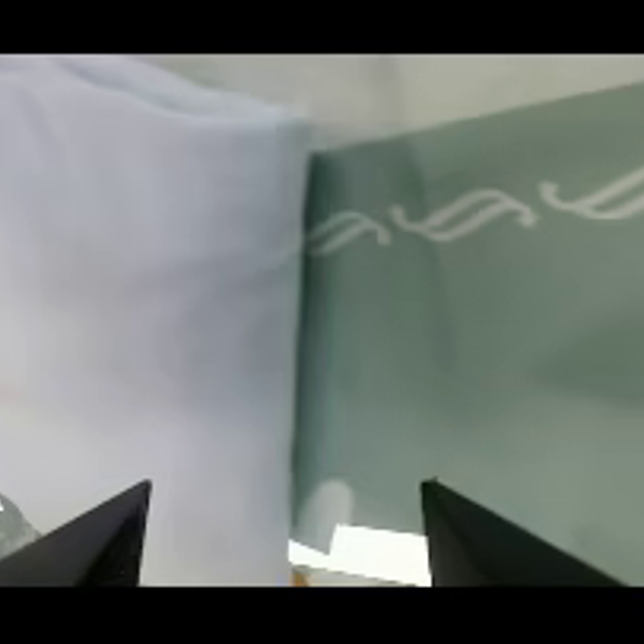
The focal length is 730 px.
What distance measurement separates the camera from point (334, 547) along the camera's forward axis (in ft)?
0.755

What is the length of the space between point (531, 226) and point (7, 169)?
18.8 cm

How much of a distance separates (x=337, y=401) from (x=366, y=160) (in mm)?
69

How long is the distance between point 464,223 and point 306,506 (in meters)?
0.108

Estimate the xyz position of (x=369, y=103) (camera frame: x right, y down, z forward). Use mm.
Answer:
(11, -52, 175)

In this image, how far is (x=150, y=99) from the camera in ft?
0.695

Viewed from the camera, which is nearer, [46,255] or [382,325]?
[382,325]

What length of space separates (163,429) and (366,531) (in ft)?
0.279

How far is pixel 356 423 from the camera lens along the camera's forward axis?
20.9cm

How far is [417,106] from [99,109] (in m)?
0.106

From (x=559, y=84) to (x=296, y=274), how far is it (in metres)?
0.083

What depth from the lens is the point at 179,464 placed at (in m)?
0.261

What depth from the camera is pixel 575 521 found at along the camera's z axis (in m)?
0.178

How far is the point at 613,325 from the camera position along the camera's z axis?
0.161m

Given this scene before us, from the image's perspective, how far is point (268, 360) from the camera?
8.70 inches

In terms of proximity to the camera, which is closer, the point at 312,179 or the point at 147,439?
the point at 312,179

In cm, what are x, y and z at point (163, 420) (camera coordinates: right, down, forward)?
(-5.7, 3.5, 25.8)

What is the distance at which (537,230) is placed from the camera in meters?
0.164

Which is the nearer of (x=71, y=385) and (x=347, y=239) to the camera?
(x=347, y=239)

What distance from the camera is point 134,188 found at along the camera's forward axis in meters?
0.226

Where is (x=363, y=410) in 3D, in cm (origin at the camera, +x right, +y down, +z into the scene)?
(1.2, 2.5, 20.6)
